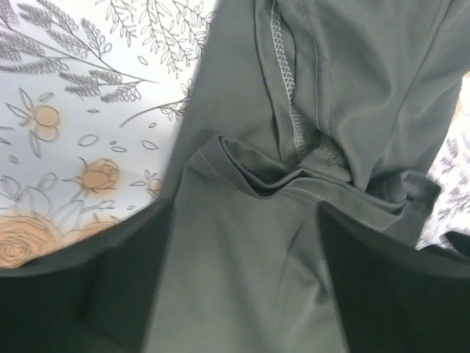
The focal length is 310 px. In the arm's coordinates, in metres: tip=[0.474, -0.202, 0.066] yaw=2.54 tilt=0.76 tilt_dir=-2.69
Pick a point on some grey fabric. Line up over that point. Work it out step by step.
Grey fabric: at (325, 93)
Spot straight below the gripper: (210, 182)
Offset right in the picture: about 0.063 m
Offset up in the picture: about 0.054 m
Picture right, in the arm's axes = (cos(yaw), sin(yaw)) = (cos(2.54), sin(2.54)) = (-0.824, 0.566)
Picture up, in the arm's axes = (-sin(yaw), cos(yaw)) = (-0.566, -0.824)
Move = offset right * picture right + offset up * picture up = 0.063 * (-0.824, 0.566) + 0.054 * (-0.566, -0.824) = (-0.082, -0.009) m
New position = tip + move = (0.474, -0.202) + (-0.082, -0.009) = (0.392, -0.211) m
Length of the move = sqrt((-0.082)^2 + (-0.009)^2) = 0.082 m
Lined up to begin with (within 0.02 m)? 0.082 >= 0.02, so no
